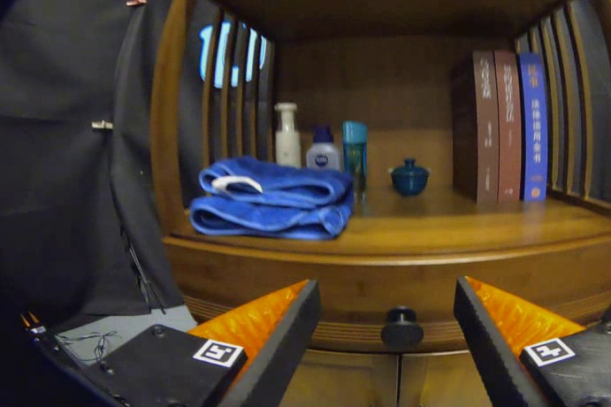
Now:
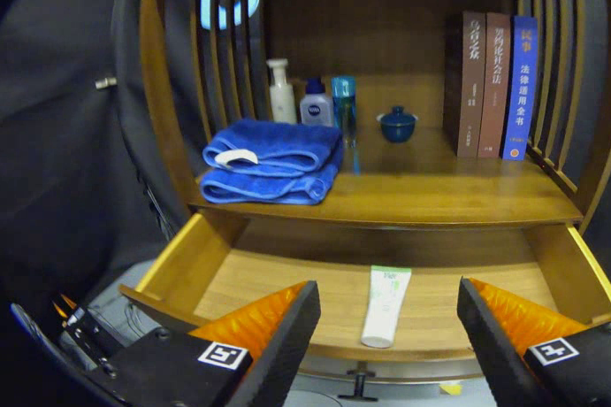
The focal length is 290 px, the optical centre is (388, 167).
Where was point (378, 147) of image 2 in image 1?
[390, 202]
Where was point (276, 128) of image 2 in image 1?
[282, 169]
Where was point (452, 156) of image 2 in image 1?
[470, 202]
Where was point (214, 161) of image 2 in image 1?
[211, 185]
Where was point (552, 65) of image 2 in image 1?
[558, 99]
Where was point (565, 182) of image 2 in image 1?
[596, 204]
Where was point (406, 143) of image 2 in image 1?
[418, 197]
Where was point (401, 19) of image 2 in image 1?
[408, 74]
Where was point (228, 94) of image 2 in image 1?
[232, 131]
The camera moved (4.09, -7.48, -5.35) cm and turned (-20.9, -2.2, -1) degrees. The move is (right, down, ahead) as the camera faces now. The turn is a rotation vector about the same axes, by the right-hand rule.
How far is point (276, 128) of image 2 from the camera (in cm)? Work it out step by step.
In image 1: (282, 169)
Lens distortion: too large to triangulate
Depth by eye ≈ 43.2 cm
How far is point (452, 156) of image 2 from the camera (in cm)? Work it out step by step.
In image 1: (470, 202)
Lens distortion: too large to triangulate
Depth by eye ≈ 48.4 cm
